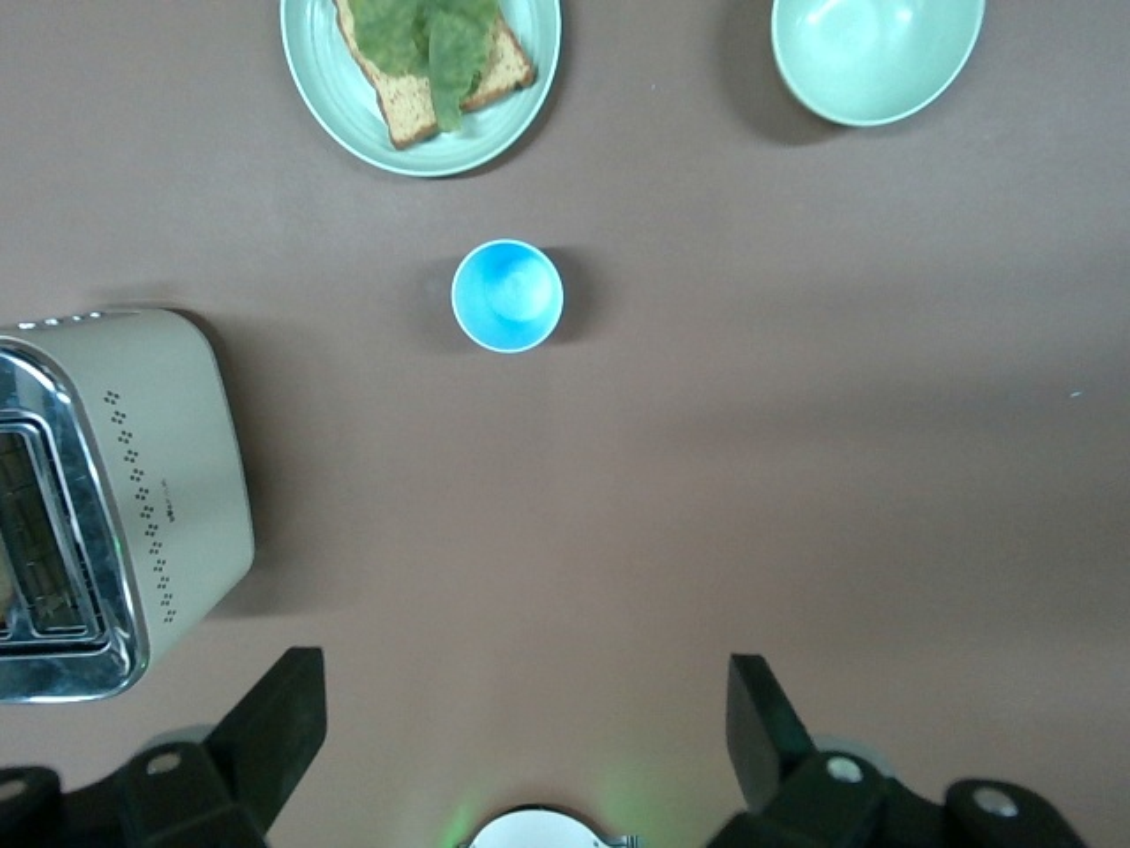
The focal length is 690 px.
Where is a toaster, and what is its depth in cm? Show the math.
Location: (168, 477)
Edge pixels: (127, 310), (127, 688)
Apparent span = 688 - 310 = 378 px
Actual span: about 27.0 cm
Depth = focal length * actual span / apparent span = 690 * 27.0 / 378 = 49.3 cm
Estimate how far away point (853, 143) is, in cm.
51.2
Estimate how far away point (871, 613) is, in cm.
62.1
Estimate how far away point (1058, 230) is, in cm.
52.5
